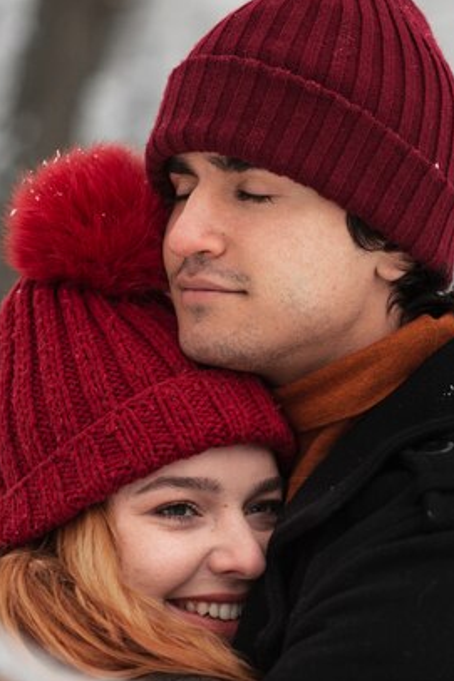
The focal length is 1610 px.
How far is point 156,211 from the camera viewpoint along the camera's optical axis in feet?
7.94

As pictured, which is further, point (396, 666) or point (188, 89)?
point (188, 89)

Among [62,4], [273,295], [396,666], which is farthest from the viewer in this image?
[62,4]

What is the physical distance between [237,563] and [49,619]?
27 cm

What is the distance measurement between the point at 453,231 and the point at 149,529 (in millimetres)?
619

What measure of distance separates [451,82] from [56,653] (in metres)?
0.98

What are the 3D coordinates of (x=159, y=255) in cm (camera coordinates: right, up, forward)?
(-10, 13, 237)

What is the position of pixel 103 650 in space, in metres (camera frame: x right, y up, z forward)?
(-0.16, -0.41, 2.14)

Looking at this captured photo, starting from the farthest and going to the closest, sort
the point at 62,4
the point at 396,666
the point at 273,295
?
the point at 62,4 → the point at 273,295 → the point at 396,666

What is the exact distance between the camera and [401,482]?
6.61 feet

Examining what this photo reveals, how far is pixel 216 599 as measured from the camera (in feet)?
7.39

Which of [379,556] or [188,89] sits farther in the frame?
[188,89]

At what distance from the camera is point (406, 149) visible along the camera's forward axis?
7.29ft

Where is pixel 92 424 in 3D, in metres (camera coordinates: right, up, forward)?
(-0.18, -0.11, 2.20)

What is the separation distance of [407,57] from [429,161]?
15 cm

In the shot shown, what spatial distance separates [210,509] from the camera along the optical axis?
2.25m

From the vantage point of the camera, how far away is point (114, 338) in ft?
7.47

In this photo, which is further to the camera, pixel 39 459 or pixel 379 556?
pixel 39 459

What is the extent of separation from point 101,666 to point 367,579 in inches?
17.2

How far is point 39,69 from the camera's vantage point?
4948 mm

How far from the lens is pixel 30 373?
2.28m

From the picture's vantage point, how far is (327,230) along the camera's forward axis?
2.20 meters

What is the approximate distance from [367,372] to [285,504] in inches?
9.1
